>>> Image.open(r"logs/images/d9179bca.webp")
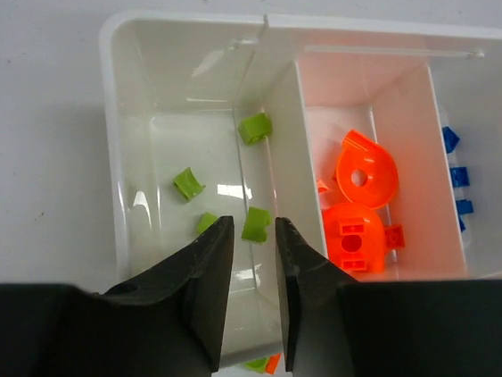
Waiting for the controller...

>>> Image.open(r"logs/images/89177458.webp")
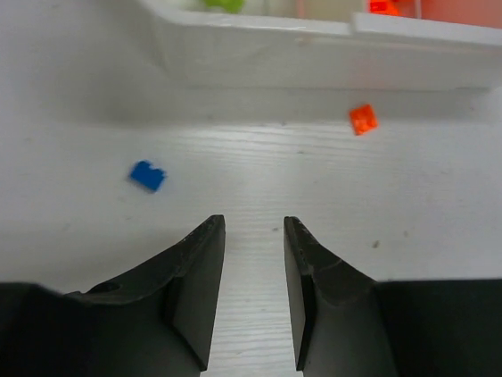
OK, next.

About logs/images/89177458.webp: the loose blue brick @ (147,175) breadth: 1.6 cm
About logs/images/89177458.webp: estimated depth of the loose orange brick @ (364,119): 22.3 cm
